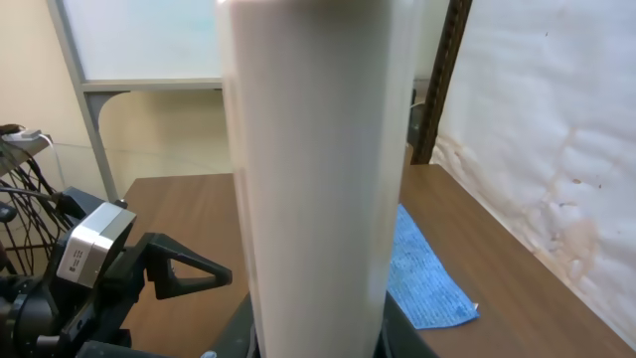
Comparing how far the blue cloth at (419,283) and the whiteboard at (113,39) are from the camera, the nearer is the blue cloth.
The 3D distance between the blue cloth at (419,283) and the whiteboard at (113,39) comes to 1.271 metres.
